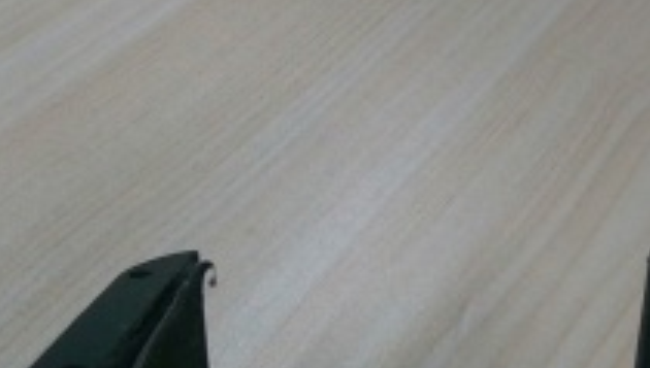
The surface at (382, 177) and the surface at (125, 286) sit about 0.084 m from each other.
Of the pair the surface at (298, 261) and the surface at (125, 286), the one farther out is the surface at (298, 261).
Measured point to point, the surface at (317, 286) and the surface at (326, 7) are 0.087 m apart.
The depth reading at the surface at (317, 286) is 0.143 m.
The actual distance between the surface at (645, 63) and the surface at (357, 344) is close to 0.120 m.
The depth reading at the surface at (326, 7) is 0.193 m.
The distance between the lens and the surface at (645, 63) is 0.188 m.
